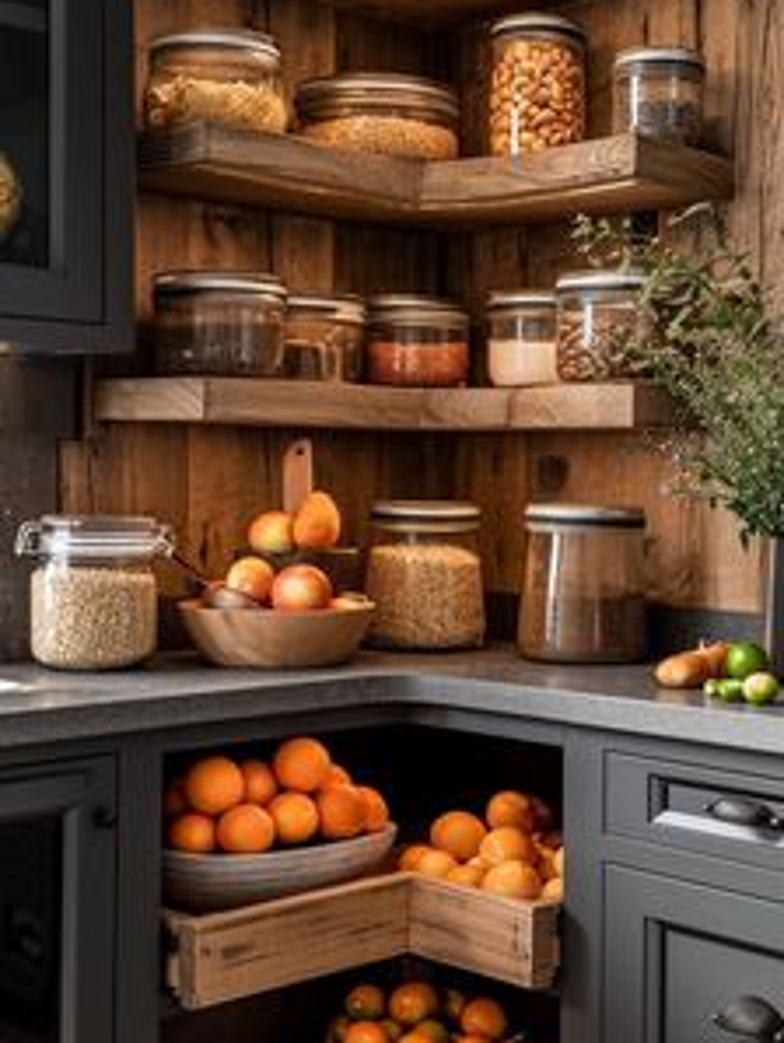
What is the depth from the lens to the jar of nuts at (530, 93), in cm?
272.3
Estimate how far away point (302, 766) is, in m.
2.424
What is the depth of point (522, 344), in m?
2.787
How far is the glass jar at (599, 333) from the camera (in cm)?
261.9
